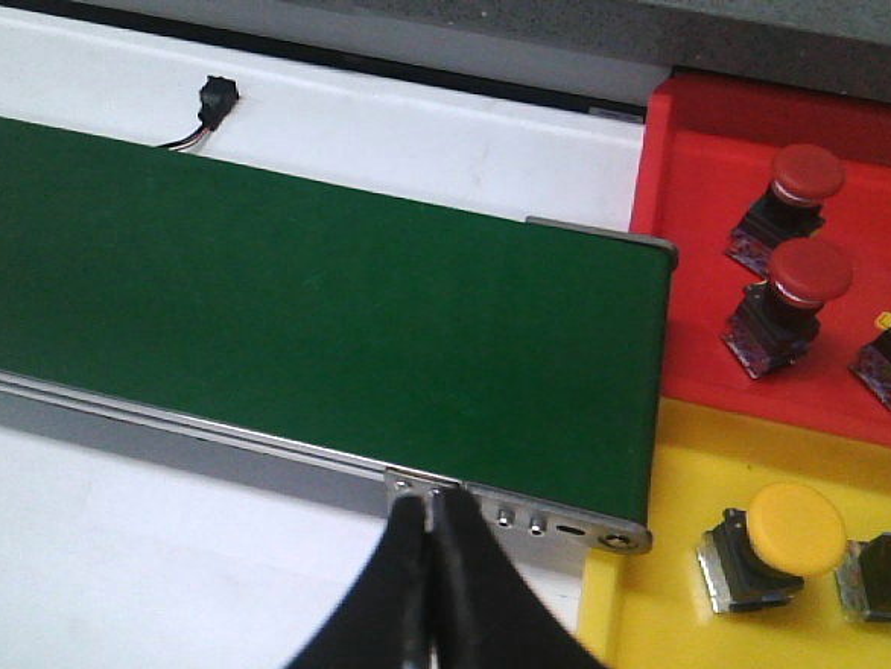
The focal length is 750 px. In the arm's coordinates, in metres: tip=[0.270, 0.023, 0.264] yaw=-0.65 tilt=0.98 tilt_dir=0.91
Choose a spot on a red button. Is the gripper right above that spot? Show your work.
Red button: pixel (806, 171)
Spot straight below the gripper: below the picture
Offset right in the picture ≈ 0.197 m
Offset up in the picture ≈ 0.263 m
Picture right, in the arm's axes = (cos(yaw), sin(yaw)) = (cos(-0.65), sin(-0.65)) = (0.796, -0.605)
Picture up, in the arm's axes = (-sin(yaw), cos(yaw)) = (0.605, 0.796)
Move = offset right × picture right + offset up × picture up = 0.197 × (0.796, -0.605) + 0.263 × (0.605, 0.796) = (0.316, 0.090) m
Goal = tip + move = (0.270, 0.023) + (0.316, 0.090) = (0.586, 0.113) m
Distance to move = √(0.316² + 0.090²) = 0.329 m
Lined up (within 0.02 m)? 0.329 ≥ 0.02, so no
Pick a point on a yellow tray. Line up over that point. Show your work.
Yellow tray: pixel (648, 622)
Spot straight below the gripper: below the picture
Offset right in the picture ≈ 0.098 m
Offset up in the picture ≈ 0.056 m
Picture right, in the arm's axes = (cos(yaw), sin(yaw)) = (cos(-0.65), sin(-0.65)) = (0.796, -0.605)
Picture up, in the arm's axes = (-sin(yaw), cos(yaw)) = (0.605, 0.796)
Move = offset right × picture right + offset up × picture up = 0.098 × (0.796, -0.605) + 0.056 × (0.605, 0.796) = (0.112, -0.015) m
Goal = tip + move = (0.270, 0.023) + (0.112, -0.015) = (0.382, 0.008) m
Distance to move = √(0.112² + (-0.015)²) = 0.113 m
Already lined up (within 0.02 m)? 0.113 ≥ 0.02, so no
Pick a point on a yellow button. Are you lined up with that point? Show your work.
Yellow button: pixel (795, 531)
Spot straight below the gripper: below the picture
Offset right in the picture ≈ 0.139 m
Offset up in the picture ≈ 0.070 m
Picture right, in the arm's axes = (cos(yaw), sin(yaw)) = (cos(-0.65), sin(-0.65)) = (0.796, -0.605)
Picture up, in the arm's axes = (-sin(yaw), cos(yaw)) = (0.605, 0.796)
Move = offset right × picture right + offset up × picture up = 0.139 × (0.796, -0.605) + 0.070 × (0.605, 0.796) = (0.153, -0.028) m
Goal = tip + move = (0.270, 0.023) + (0.153, -0.028) = (0.423, -0.005) m
Distance to move = √(0.153² + (-0.028)²) = 0.156 m
Lined up (within 0.02 m)? 0.156 ≥ 0.02, so no
